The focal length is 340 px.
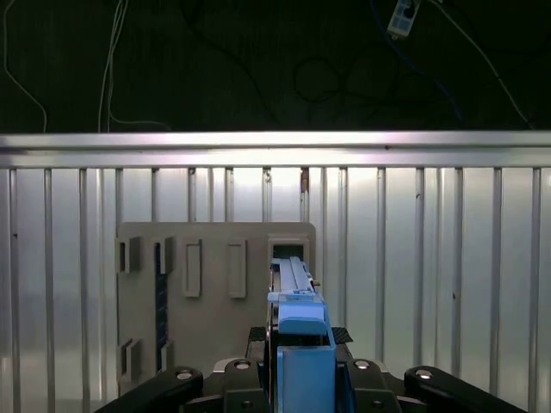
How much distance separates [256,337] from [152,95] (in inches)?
47.99

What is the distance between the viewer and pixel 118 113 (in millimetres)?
1206

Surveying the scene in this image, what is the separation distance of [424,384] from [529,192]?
33.3 centimetres

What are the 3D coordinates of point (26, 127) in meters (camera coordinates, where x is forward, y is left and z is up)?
(1.230, 0.904, 0.306)

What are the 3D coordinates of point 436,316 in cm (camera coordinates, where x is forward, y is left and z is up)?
(35.7, -17.1, -11.0)

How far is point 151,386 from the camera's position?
4.07 inches

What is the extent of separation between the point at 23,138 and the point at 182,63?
3.067ft

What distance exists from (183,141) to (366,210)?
20.6 centimetres

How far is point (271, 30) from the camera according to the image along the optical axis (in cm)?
117.2

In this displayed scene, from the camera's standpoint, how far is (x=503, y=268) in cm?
35.3

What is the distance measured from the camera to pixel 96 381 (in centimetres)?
37.0

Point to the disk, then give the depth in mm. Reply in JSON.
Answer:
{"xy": [298, 301], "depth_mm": 148}

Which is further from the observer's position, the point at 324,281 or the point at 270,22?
the point at 270,22

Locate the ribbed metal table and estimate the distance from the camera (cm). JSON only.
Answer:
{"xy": [430, 258], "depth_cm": 35.6}

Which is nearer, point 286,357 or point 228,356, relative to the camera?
point 286,357

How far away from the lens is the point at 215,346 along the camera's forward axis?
358mm

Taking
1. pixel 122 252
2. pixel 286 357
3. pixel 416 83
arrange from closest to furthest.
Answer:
pixel 286 357, pixel 122 252, pixel 416 83

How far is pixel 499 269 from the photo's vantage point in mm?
353

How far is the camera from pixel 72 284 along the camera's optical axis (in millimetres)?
369

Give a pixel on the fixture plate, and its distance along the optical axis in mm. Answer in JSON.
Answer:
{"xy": [214, 275], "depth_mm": 355}
